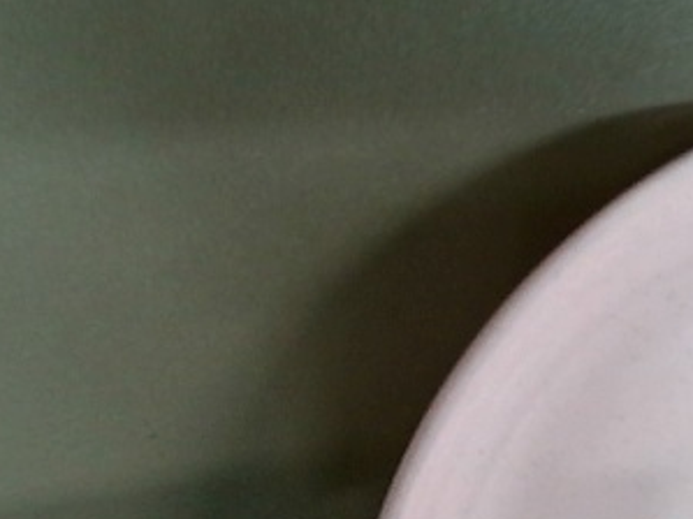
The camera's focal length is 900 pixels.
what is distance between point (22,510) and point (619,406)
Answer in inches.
Straight line: 4.2 in.

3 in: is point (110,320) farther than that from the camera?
yep

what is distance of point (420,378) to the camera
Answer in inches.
The depth is 6.4 in.

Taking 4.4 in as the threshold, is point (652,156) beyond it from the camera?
yep

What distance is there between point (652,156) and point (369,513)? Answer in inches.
Best guess: 3.3 in.

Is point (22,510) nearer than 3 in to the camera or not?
nope

